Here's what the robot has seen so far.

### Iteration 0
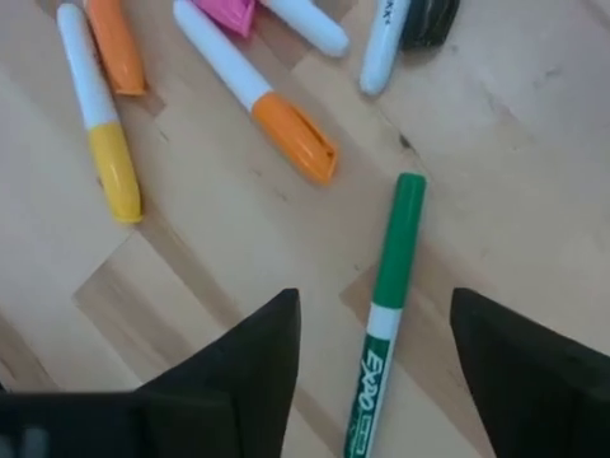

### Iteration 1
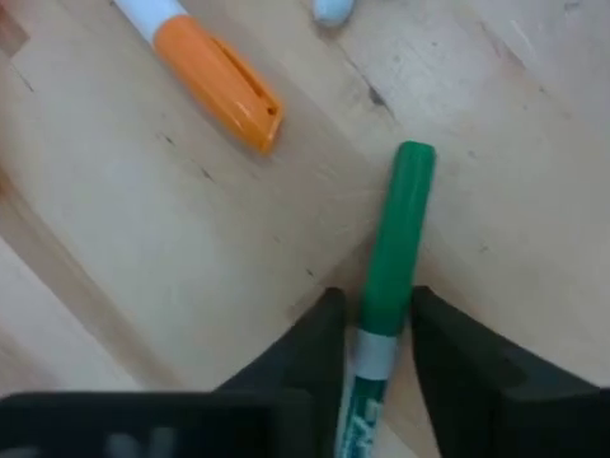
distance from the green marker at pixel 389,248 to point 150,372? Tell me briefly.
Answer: Approximately 5.9 cm.
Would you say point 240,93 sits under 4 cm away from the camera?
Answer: No
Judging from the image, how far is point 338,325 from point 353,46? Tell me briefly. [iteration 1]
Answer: About 5.6 cm.
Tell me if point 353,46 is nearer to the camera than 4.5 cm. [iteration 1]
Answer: No
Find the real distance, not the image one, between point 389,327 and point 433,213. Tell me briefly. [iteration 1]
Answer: About 2.6 cm.
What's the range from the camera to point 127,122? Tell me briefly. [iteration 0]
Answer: The depth is 17.0 cm.
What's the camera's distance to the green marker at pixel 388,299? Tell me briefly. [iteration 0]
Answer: It's roughly 14.2 cm from the lens.
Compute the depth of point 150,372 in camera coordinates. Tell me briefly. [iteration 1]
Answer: Maybe 9.3 cm.
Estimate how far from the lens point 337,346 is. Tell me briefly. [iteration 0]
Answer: It's roughly 15.5 cm from the lens.
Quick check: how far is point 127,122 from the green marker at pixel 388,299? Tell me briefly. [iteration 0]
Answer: They're about 12.3 cm apart.
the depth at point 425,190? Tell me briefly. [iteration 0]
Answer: Close to 14.5 cm.
